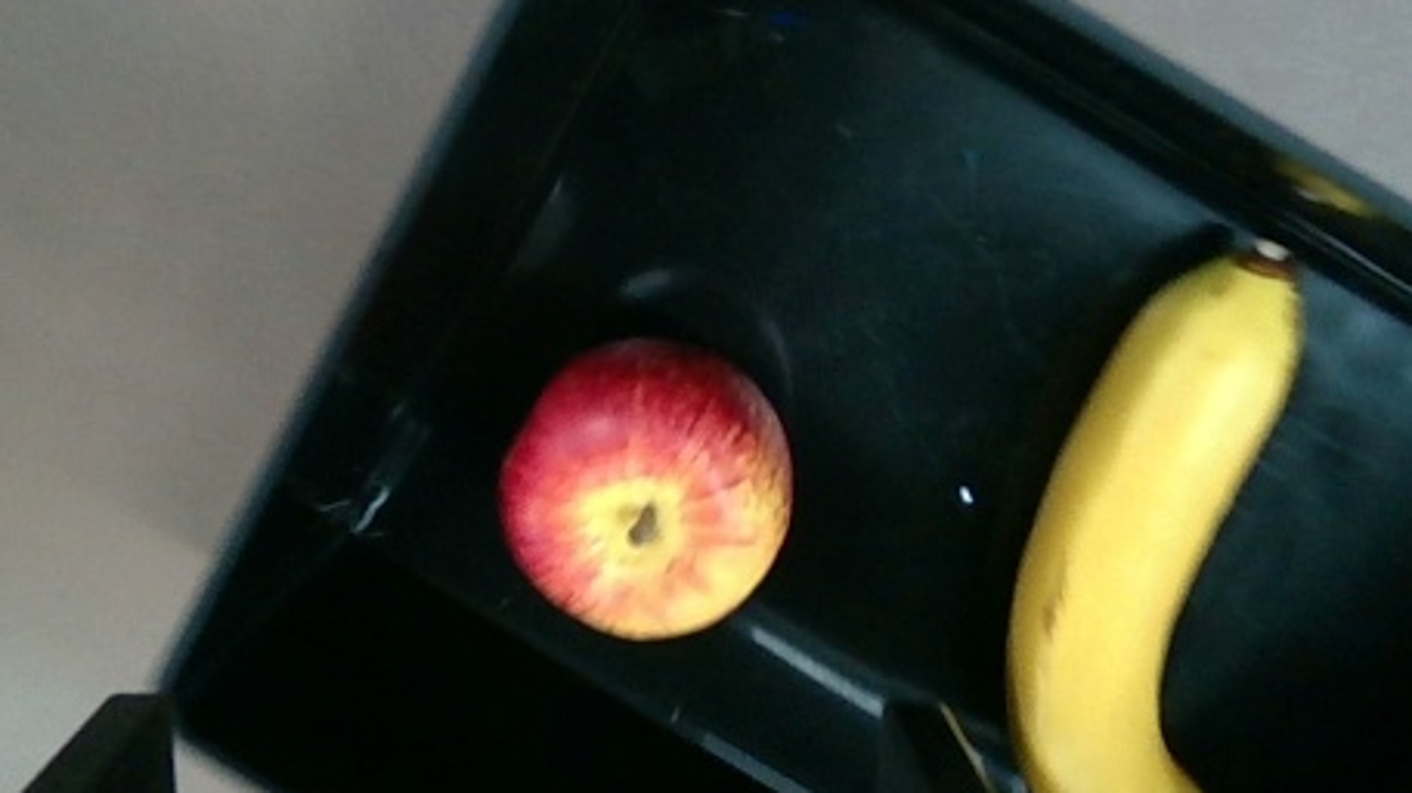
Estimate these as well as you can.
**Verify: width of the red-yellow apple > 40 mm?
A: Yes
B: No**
A

